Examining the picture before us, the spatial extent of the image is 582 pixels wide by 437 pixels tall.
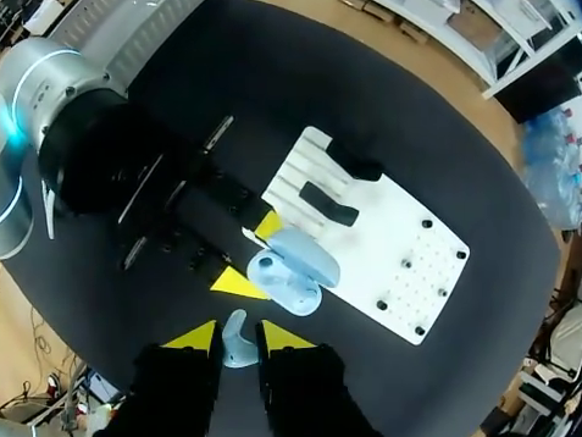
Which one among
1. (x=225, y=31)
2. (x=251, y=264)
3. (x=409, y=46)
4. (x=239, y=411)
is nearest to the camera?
(x=251, y=264)

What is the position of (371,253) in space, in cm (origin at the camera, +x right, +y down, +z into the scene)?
(10.0, 4.1, 30.5)

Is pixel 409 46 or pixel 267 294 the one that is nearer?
pixel 267 294

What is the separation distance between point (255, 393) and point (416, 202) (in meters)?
0.33

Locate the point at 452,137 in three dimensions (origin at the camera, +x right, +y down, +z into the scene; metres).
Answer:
(0.255, -0.126, 0.330)

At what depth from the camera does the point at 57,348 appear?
0.89 meters

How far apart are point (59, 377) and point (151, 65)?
1.85 metres

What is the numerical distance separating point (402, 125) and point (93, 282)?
1.616 feet

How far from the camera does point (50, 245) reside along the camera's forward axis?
0.27 m

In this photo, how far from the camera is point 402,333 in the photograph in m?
0.30

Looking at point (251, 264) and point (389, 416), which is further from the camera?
point (389, 416)

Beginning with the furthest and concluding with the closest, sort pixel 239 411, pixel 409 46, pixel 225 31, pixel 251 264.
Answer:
1. pixel 409 46
2. pixel 225 31
3. pixel 239 411
4. pixel 251 264

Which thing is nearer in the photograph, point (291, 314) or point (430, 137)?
point (291, 314)

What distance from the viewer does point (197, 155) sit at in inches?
6.02

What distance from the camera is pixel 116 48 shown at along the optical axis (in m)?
0.23

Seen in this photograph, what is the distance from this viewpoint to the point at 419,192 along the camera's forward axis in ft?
1.05

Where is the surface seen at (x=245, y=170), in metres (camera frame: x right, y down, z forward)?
(-0.053, -0.059, 0.305)

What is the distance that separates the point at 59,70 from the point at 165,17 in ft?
0.79

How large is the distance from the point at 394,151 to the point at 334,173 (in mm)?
96

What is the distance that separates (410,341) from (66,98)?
0.45 m

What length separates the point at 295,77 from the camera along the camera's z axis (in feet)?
1.04

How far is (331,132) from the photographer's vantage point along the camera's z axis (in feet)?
1.04

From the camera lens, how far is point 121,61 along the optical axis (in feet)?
0.82
